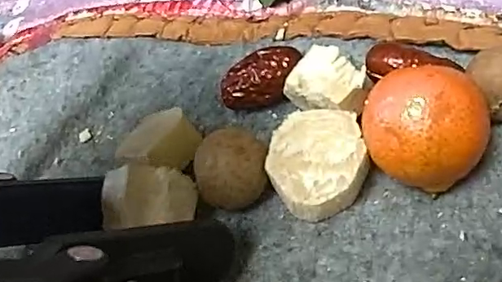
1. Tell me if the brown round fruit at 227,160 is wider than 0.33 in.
Yes
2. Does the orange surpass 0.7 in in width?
Yes
